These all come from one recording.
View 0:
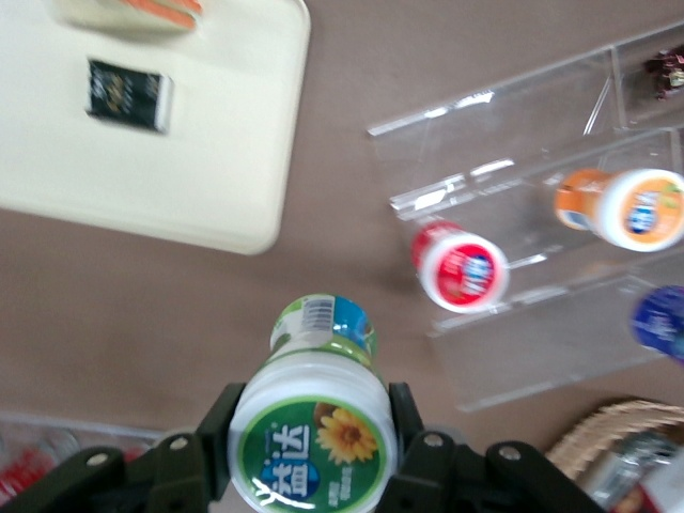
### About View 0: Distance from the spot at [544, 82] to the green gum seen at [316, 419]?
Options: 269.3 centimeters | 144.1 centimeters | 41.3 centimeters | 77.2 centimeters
41.3 centimeters

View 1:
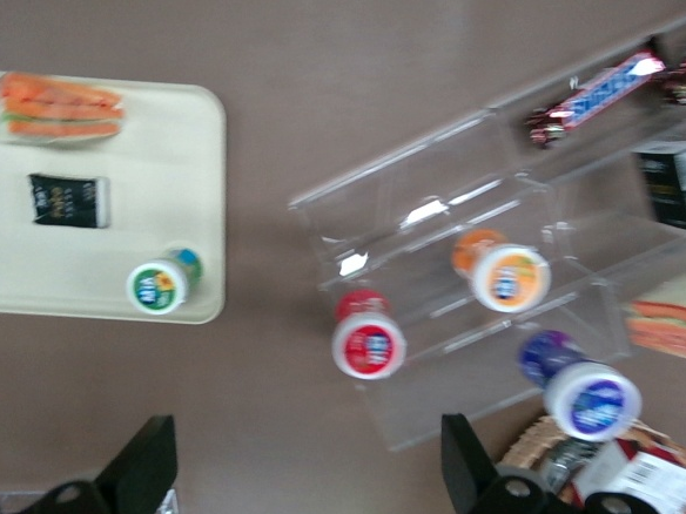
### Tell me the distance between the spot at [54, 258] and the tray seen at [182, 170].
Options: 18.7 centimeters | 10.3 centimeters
18.7 centimeters

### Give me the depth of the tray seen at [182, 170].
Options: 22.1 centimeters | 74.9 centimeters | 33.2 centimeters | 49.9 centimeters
49.9 centimeters

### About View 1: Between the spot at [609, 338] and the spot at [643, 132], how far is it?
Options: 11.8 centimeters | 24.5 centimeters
24.5 centimeters

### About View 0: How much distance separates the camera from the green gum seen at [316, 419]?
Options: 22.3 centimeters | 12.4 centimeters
12.4 centimeters

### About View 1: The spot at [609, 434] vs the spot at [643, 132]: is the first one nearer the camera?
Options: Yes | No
Yes

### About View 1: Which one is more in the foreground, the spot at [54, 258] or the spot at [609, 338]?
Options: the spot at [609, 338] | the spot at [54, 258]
the spot at [609, 338]

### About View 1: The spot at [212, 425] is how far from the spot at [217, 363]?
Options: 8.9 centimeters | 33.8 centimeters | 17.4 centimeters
8.9 centimeters

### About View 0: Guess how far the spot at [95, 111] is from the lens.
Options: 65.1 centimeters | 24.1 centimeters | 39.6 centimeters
39.6 centimeters

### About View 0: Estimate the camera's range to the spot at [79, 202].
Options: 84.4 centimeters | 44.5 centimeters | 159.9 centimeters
44.5 centimeters

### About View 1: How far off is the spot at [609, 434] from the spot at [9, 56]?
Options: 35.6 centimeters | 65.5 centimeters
65.5 centimeters

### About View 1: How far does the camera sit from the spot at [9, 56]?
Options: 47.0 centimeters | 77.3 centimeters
47.0 centimeters

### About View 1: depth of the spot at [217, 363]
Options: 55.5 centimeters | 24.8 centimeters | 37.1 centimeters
55.5 centimeters

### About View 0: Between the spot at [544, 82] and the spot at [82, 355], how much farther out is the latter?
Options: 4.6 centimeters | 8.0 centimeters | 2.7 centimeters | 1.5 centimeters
8.0 centimeters

